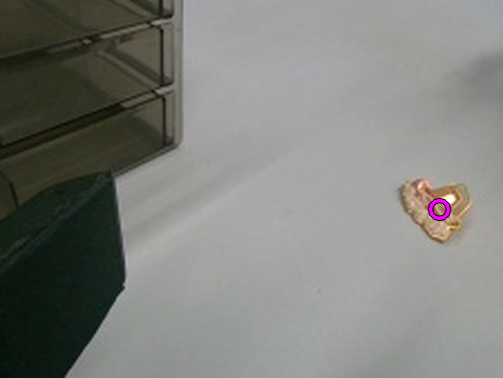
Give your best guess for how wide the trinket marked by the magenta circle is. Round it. around 3 centimetres
